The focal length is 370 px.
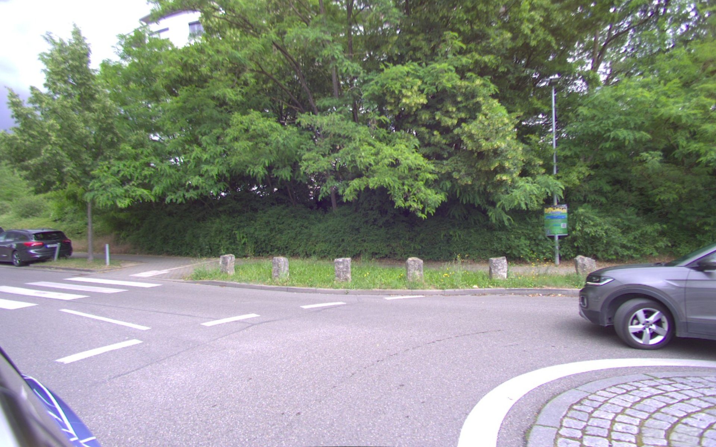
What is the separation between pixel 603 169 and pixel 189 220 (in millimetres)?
18874

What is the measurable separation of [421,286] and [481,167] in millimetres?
3959

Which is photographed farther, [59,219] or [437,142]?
[59,219]

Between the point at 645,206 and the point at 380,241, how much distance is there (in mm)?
10843

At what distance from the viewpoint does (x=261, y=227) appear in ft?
50.2

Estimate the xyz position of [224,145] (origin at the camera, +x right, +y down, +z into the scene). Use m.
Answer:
(-4.67, -2.71, 13.54)

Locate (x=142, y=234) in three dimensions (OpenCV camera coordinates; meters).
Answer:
(-10.06, 0.57, 17.84)

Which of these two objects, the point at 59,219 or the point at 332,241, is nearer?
the point at 332,241

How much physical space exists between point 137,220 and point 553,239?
60.9ft

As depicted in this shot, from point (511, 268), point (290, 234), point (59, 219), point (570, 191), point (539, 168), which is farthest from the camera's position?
point (59, 219)

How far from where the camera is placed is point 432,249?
13309mm

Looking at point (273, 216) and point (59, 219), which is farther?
point (59, 219)

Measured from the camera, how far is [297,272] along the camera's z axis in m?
10.8

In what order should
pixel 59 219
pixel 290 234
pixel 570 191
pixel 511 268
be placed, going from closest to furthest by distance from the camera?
pixel 511 268, pixel 570 191, pixel 290 234, pixel 59 219

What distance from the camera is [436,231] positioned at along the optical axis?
1325 cm

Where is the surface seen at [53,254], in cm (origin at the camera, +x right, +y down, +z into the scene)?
(-1225, 128, 1523)

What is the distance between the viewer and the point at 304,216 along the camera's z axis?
613 inches

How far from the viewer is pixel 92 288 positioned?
403 inches

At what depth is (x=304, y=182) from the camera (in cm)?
1740

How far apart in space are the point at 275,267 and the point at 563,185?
9.11m

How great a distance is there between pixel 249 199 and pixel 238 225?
1.43 meters

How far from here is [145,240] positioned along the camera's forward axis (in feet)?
58.8

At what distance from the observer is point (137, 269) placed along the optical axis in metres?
13.6
